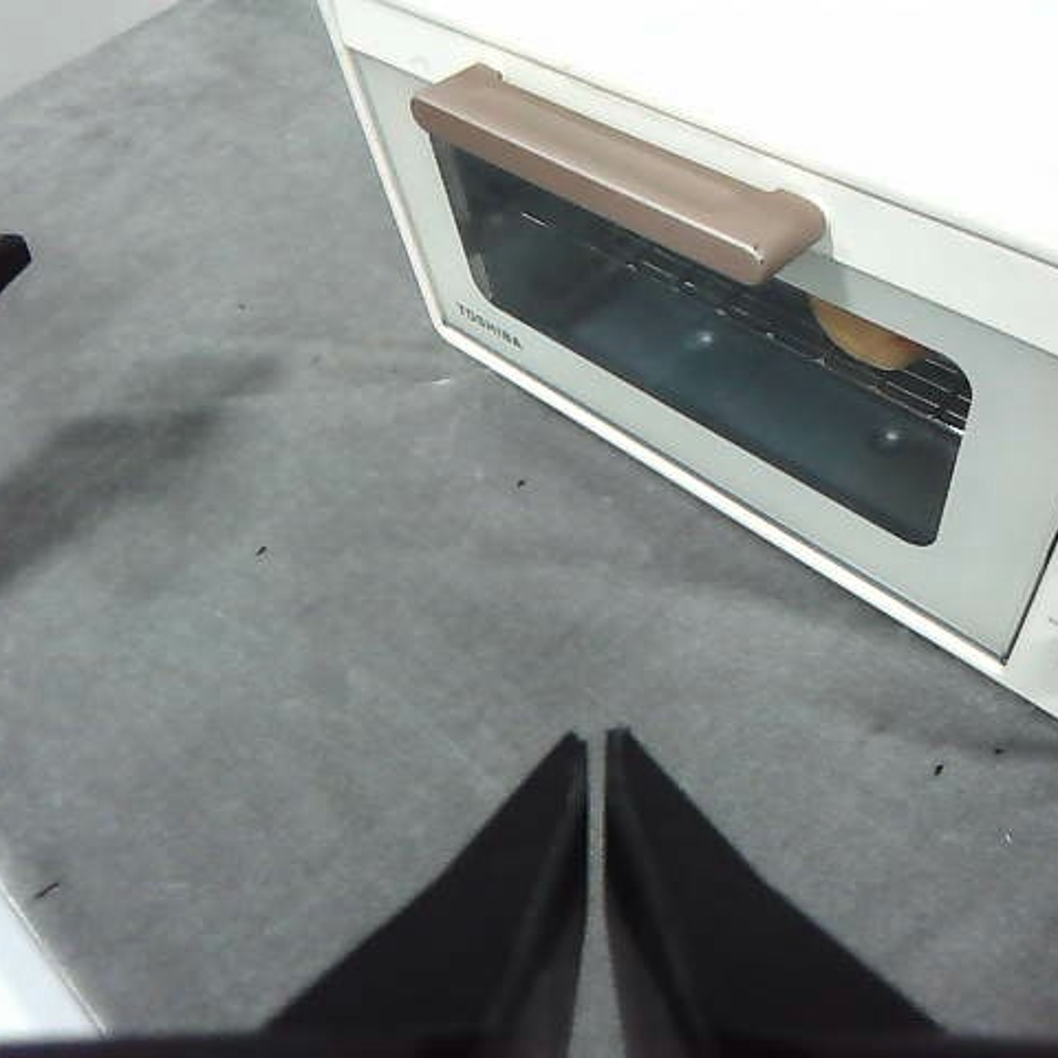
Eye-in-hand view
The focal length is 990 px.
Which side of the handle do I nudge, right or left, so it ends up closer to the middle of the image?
right
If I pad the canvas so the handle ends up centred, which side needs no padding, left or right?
left
